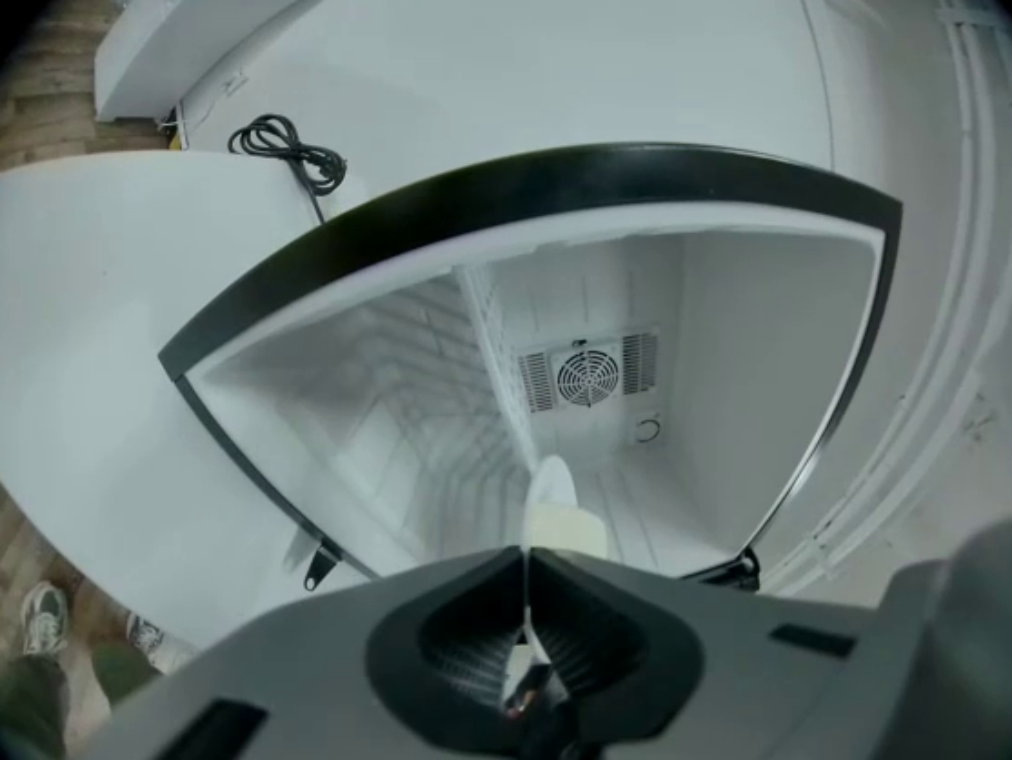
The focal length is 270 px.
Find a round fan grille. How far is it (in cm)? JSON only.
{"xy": [589, 377], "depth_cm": 34.0}
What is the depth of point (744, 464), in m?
0.249
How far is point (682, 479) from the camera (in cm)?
38.9
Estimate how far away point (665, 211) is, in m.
0.078
